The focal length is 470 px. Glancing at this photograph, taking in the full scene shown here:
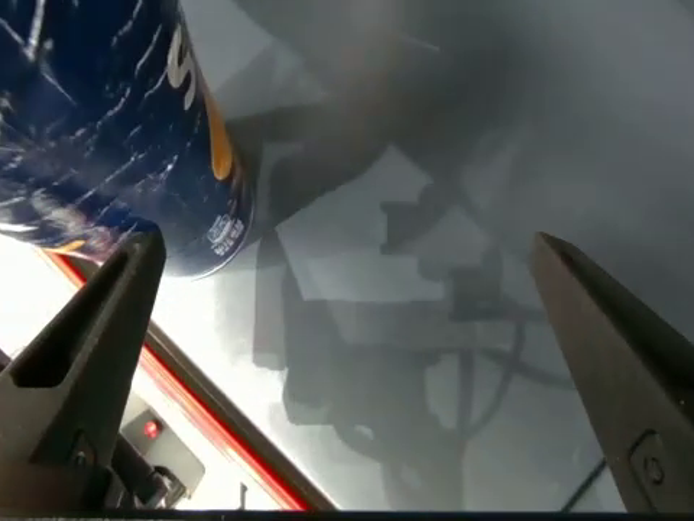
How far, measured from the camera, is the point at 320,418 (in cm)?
20.3

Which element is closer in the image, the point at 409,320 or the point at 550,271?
the point at 550,271

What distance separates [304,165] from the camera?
0.725ft

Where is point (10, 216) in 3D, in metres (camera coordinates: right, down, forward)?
(-0.067, -0.009, 0.089)

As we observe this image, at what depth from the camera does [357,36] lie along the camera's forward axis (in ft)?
0.773

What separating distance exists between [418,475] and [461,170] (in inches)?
5.56

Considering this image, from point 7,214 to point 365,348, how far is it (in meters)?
0.151

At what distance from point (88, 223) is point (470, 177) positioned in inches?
6.92

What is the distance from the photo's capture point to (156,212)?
0.122m

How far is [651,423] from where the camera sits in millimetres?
83

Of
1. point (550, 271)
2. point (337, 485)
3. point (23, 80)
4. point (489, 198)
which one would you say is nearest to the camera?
point (23, 80)

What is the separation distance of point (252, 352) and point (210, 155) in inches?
4.01

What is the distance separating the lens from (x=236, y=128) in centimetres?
22.0

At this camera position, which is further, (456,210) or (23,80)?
(456,210)

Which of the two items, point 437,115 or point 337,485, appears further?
point 437,115

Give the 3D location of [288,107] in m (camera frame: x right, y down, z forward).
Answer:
(-0.028, -0.073, 0.225)

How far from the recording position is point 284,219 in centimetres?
21.5

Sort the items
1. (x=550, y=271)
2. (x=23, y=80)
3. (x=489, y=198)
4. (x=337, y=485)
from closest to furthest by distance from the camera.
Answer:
(x=23, y=80)
(x=550, y=271)
(x=337, y=485)
(x=489, y=198)

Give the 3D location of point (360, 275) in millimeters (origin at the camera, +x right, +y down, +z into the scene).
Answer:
(6, 7, 216)

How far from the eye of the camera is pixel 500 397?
216 mm

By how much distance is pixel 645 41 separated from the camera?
0.258 m

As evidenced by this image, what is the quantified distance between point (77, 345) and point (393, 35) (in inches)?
8.38

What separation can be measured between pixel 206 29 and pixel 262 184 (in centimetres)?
8.5
